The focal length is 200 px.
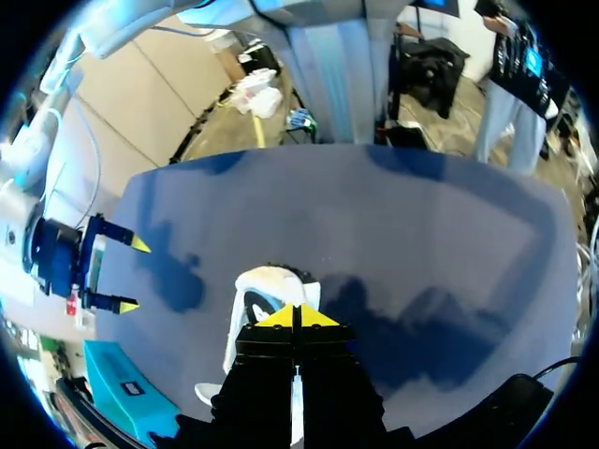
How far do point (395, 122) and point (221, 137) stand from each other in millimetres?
1657

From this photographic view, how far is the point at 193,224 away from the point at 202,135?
2.11 meters

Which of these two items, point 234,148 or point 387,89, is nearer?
point 387,89

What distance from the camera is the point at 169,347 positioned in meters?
0.31

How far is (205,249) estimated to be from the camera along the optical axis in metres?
0.36

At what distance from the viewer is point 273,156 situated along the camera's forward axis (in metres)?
0.40

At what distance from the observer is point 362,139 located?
0.68m

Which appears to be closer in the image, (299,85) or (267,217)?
(267,217)

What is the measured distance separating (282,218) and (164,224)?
34.1 centimetres

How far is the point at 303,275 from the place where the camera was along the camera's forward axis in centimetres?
29.0

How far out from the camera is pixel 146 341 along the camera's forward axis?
330 mm

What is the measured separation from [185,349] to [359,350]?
329mm

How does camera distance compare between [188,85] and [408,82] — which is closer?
[408,82]

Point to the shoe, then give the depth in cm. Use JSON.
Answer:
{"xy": [267, 285], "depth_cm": 18.2}

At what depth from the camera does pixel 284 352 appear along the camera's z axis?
2.82 inches

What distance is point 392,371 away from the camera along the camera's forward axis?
7.94 inches

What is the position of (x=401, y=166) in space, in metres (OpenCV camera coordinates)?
(0.185, -0.113, 0.308)

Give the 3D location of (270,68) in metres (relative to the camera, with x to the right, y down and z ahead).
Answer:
(-0.325, -1.936, 1.792)
